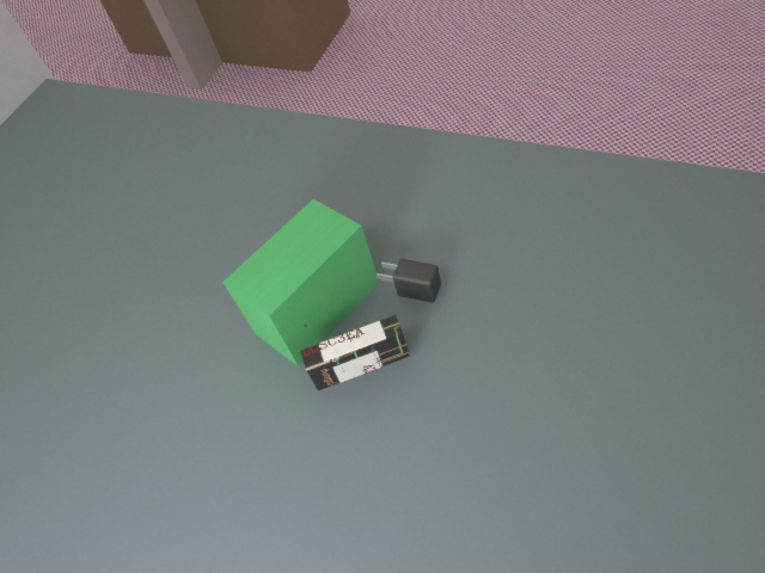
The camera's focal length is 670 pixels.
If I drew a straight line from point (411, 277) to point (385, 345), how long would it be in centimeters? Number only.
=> 7
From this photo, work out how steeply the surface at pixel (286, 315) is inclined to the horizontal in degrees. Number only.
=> 90
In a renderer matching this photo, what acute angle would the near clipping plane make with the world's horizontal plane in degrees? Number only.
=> 37
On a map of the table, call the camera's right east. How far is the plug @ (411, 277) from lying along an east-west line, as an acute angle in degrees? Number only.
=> 20
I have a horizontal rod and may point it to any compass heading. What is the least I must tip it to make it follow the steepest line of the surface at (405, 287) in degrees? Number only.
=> 89
